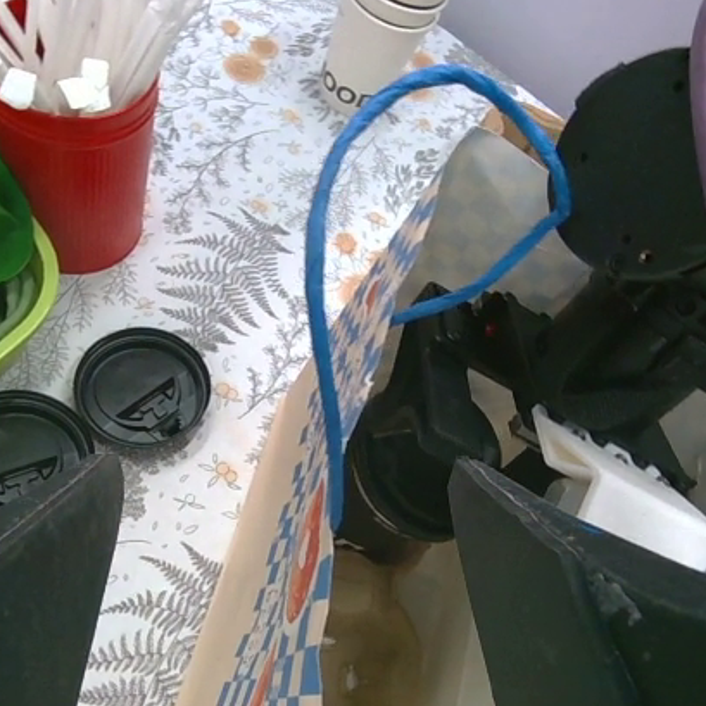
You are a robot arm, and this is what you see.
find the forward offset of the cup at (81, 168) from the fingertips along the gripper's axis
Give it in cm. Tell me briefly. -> 28.2 centimeters ahead.
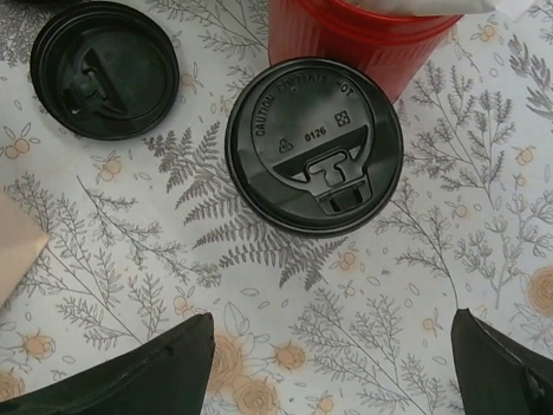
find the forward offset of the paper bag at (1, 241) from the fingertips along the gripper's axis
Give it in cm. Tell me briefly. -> 13.1 centimeters ahead.
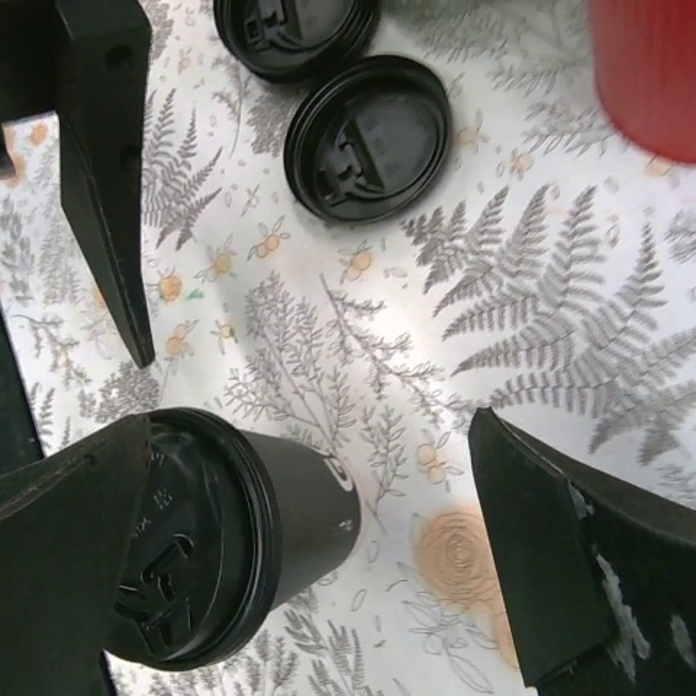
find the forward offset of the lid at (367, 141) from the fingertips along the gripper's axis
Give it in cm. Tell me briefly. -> 20.1 centimeters ahead.
